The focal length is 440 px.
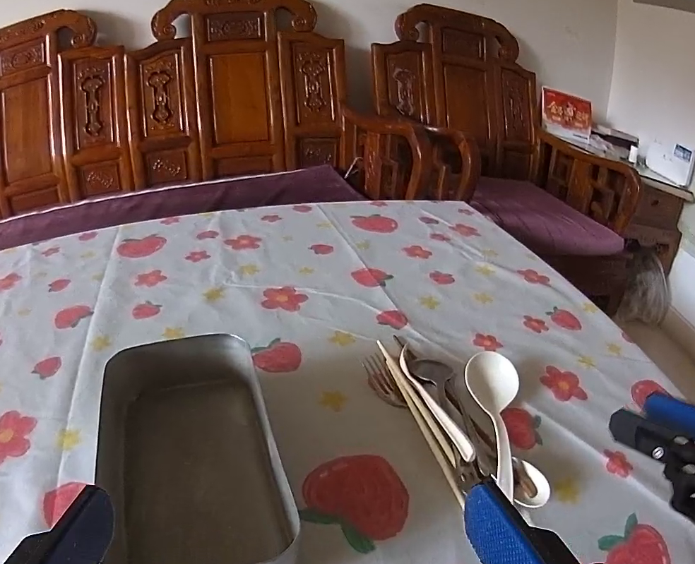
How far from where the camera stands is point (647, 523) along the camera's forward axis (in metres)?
0.27

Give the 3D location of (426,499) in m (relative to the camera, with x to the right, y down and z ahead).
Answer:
(0.062, 0.156, 0.287)

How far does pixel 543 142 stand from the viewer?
61.16 inches

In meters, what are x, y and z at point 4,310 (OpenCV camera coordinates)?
(-0.456, 0.017, 0.451)

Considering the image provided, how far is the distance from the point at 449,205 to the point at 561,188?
0.89 m

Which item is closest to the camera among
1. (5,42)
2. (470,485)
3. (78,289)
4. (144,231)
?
(470,485)

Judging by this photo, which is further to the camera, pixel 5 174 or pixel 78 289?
pixel 5 174

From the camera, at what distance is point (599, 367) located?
0.45 m

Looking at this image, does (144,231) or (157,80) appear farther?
(157,80)

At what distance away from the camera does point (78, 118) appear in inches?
43.82

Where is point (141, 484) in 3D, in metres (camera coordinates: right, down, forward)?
(-0.151, 0.146, 0.268)

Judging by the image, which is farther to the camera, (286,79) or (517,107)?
(517,107)

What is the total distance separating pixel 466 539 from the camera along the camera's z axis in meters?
0.26

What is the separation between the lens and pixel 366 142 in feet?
3.88

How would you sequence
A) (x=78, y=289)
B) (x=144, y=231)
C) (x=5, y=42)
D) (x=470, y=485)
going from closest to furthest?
(x=470, y=485) < (x=78, y=289) < (x=144, y=231) < (x=5, y=42)

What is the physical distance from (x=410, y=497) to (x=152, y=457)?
20.2 centimetres

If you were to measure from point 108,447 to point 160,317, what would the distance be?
221 mm

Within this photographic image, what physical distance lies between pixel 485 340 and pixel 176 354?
1.071ft

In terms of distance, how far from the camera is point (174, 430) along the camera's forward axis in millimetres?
318

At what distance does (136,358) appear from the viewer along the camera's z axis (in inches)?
12.93

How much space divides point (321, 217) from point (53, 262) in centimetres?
44.8

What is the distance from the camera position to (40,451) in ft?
0.91

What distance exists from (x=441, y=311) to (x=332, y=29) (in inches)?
48.08
